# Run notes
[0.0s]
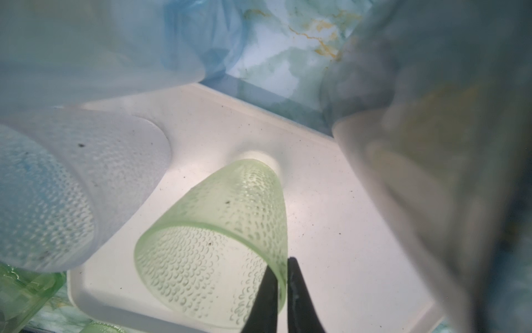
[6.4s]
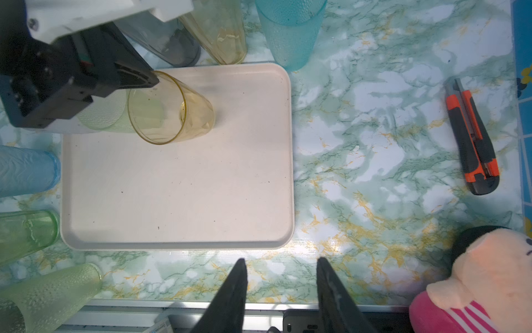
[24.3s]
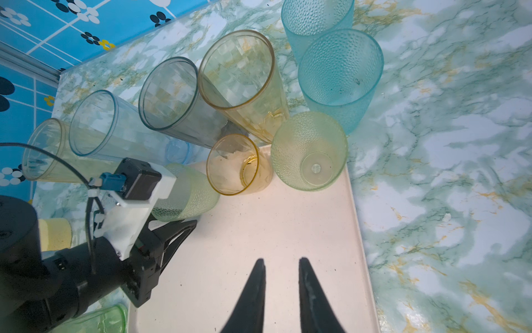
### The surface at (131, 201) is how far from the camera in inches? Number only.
7.0

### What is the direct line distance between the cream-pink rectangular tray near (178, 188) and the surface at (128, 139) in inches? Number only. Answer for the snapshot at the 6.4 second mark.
4.5

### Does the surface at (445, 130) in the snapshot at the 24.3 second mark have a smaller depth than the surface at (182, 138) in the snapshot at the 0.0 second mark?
No.

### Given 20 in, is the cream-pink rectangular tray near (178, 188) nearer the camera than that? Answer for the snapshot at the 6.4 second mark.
Yes.

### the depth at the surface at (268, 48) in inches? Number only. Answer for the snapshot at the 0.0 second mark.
5.2

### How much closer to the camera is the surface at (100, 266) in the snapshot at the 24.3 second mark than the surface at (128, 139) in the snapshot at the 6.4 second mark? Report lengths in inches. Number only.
5.1

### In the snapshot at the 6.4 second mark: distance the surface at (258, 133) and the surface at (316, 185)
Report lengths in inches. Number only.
4.8

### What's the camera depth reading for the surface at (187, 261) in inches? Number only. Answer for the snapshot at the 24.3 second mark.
12.1

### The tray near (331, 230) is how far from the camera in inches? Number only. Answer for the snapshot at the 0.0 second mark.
6.9

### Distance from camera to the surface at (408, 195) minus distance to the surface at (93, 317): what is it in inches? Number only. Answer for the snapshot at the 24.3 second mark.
-3.5

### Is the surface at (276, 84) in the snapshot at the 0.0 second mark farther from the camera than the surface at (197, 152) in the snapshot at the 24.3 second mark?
No.

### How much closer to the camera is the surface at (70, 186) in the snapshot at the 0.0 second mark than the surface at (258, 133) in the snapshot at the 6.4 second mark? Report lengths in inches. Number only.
8.8

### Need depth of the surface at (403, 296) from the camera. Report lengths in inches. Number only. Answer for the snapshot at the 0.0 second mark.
8.0

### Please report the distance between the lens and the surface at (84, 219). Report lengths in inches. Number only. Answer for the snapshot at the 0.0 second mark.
3.2

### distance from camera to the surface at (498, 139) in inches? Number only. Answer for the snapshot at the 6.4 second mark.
11.1

